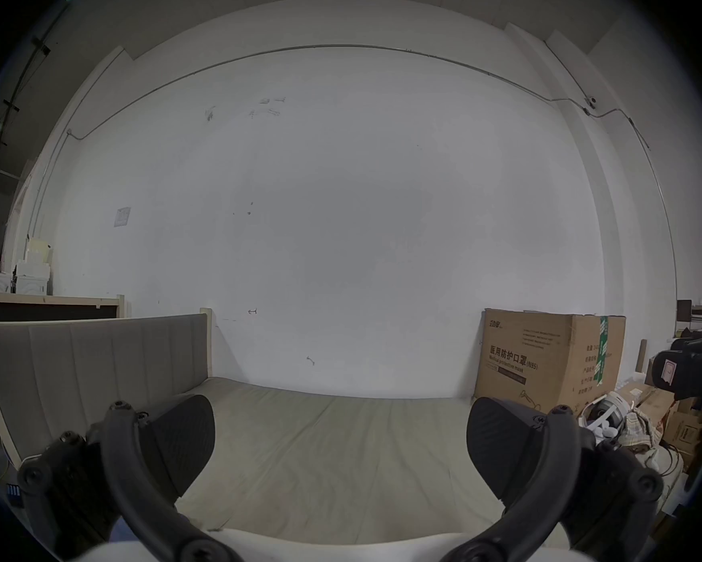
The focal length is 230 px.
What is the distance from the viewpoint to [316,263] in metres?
1.146

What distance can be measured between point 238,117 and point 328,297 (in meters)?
1.441

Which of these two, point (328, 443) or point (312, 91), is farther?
point (312, 91)

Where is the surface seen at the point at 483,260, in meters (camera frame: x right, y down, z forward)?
(0.746, -0.119, 1.144)

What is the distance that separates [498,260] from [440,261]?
0.383m

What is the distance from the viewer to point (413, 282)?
1137 millimetres

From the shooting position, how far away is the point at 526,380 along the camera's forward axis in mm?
686

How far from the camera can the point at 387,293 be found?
1.133 m

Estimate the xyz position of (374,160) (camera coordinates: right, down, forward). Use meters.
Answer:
(0.137, -0.696, 1.192)

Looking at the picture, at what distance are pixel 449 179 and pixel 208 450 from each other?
1.449 meters

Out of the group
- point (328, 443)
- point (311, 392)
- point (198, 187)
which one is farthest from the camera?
point (198, 187)

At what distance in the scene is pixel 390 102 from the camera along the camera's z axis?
4.061 feet

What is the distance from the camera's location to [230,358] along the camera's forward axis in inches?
43.31

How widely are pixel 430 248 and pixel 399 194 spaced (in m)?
0.339

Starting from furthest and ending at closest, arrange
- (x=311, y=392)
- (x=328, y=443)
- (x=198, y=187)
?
(x=198, y=187)
(x=311, y=392)
(x=328, y=443)

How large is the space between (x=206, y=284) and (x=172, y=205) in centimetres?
66.0

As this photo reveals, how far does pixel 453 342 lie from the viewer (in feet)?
3.647

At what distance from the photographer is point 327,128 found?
121.5 centimetres

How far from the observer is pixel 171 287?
1.131 meters

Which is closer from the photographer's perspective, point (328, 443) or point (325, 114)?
point (328, 443)

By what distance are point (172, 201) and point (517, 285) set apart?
89.92 inches

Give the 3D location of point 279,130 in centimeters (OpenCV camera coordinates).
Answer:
(-45.2, -97.3, 121.7)
